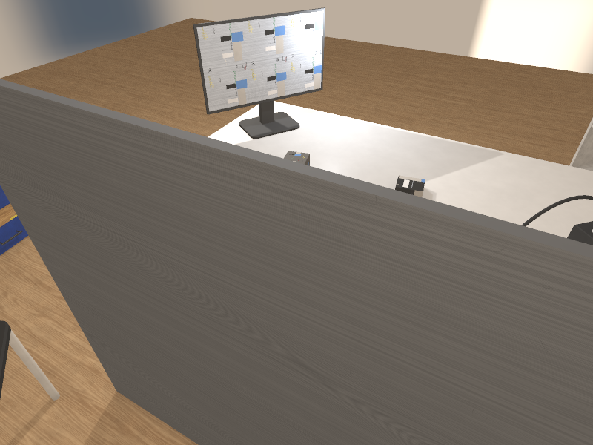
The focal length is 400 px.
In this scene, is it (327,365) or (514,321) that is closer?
(514,321)

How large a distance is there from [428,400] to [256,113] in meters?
1.43

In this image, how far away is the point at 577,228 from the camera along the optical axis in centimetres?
98.8

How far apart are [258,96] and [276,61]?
145 millimetres

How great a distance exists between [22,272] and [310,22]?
74.75 inches

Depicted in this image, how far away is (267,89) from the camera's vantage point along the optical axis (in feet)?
5.16

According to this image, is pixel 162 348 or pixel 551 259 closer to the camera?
pixel 551 259

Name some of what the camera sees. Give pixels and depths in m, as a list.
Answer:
- box (410, 185): 1.270 m
- monitor (261, 64): 1.503 m

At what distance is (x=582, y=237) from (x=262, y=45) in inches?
46.18

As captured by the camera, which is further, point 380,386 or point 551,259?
point 380,386

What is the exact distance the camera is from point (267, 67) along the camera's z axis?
1521 millimetres

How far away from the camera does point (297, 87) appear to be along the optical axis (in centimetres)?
163.0

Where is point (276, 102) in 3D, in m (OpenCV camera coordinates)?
(-0.094, -0.554, 1.859)

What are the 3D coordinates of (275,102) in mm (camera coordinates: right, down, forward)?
(-98, -554, 1859)

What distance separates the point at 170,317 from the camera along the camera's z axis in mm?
918

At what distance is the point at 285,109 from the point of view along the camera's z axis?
1.80m

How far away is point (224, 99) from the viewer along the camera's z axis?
1.51 m

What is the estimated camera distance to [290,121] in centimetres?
168.2
